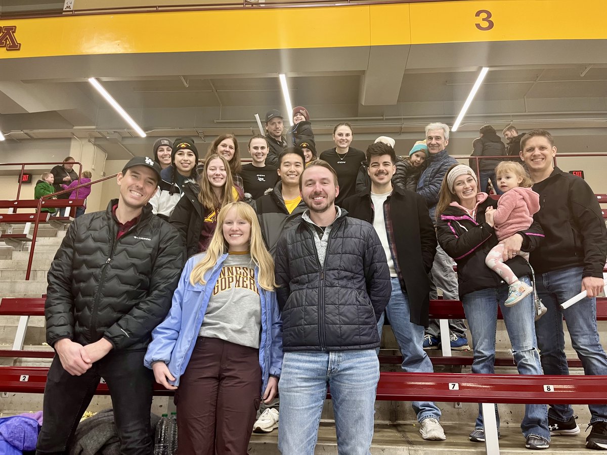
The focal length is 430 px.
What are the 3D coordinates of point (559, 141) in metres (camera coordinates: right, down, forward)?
(6.58, -2.22, 11.01)

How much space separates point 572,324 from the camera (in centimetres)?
245

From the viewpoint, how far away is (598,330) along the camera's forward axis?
3586 millimetres

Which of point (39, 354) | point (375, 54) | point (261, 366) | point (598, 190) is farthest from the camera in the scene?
point (598, 190)

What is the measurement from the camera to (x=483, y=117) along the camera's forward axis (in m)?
10.9

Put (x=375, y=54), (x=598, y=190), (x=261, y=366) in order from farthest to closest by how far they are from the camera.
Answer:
(x=598, y=190) → (x=375, y=54) → (x=261, y=366)

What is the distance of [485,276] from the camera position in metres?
2.45

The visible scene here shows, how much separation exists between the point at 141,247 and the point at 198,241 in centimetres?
64

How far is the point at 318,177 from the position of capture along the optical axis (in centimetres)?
210

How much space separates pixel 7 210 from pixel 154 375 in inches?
403

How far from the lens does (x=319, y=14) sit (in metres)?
6.16

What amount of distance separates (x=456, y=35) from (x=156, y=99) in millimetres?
8050

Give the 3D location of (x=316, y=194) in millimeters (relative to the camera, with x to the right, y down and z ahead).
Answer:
(65, -159, 2088)

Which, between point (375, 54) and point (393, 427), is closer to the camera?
point (393, 427)

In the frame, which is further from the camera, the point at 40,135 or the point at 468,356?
the point at 40,135

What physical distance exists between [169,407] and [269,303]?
1177mm

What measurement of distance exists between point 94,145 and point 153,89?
257 cm

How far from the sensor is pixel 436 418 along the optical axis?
2.52 meters

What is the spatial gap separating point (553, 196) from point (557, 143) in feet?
32.2

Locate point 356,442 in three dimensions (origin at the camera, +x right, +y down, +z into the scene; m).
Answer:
(0.22, 0.90, 1.80)

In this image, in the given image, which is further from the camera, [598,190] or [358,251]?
[598,190]

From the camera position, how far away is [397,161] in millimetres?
4324

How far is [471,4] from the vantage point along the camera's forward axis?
19.3 feet
